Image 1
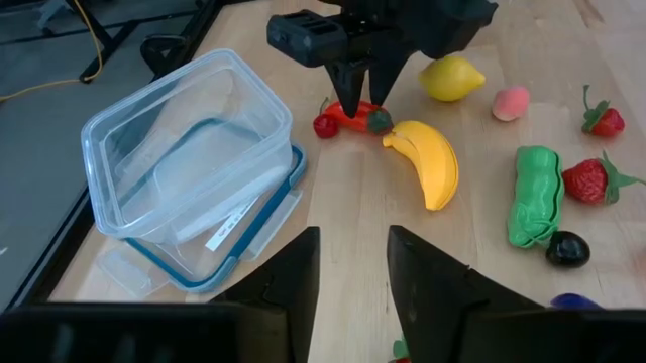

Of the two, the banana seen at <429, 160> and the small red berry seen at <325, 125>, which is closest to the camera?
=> The banana, I think.
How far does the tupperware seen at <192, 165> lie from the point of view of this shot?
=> I'd estimate 357 mm.
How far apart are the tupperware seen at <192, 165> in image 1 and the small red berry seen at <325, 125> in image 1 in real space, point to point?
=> My estimate is 153 mm.
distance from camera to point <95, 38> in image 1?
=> Around 2467 mm.
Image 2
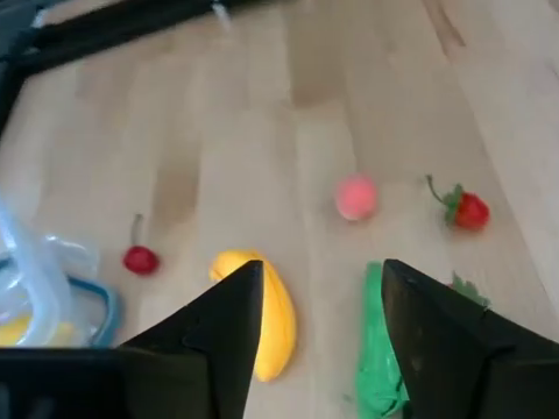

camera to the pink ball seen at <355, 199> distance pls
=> Maybe 264 mm.
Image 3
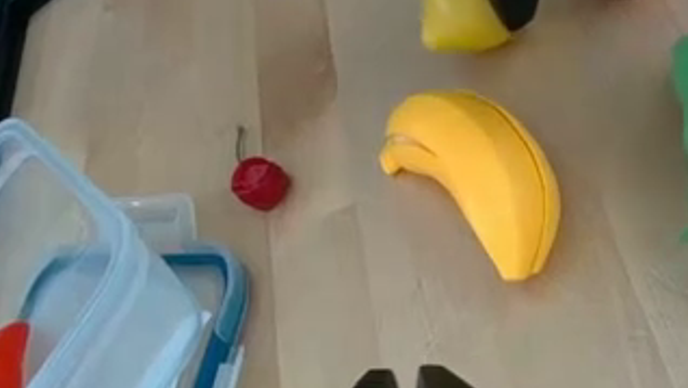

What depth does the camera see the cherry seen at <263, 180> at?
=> 326 mm, roughly.
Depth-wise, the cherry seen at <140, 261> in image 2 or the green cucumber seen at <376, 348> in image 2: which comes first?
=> Looks like the green cucumber.
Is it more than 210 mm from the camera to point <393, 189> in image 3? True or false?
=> true
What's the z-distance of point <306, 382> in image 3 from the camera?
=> It's roughly 271 mm from the lens.
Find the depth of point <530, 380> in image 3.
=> That's 222 mm.
